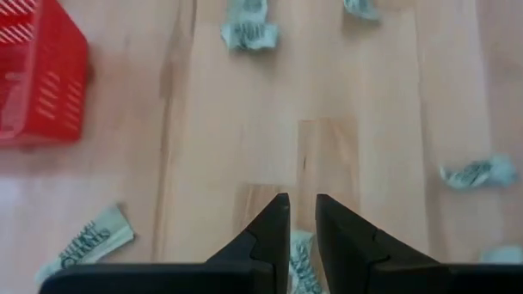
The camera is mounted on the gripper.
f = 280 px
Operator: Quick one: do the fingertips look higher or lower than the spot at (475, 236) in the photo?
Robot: The fingertips are higher in the photo.
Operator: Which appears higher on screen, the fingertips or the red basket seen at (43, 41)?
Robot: In the image, the red basket seen at (43, 41) appears higher than the fingertips.
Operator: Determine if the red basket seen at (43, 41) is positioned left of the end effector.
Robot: yep
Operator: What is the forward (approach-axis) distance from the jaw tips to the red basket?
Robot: Still 0.10m.
